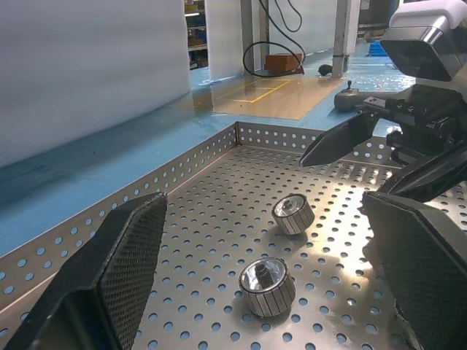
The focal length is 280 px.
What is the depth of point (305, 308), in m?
0.195
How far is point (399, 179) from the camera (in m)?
0.167
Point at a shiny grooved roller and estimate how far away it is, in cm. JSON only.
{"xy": [266, 284], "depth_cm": 18.6}
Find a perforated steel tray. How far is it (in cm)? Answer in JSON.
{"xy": [224, 185], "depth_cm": 35.7}
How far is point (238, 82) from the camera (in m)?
0.980
